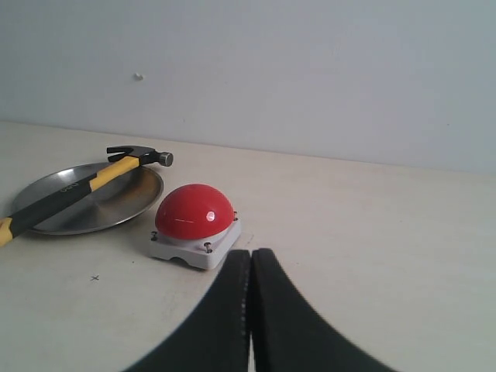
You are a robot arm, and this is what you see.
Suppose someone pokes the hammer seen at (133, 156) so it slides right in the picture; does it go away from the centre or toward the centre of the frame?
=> toward the centre
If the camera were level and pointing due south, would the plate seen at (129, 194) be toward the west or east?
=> east
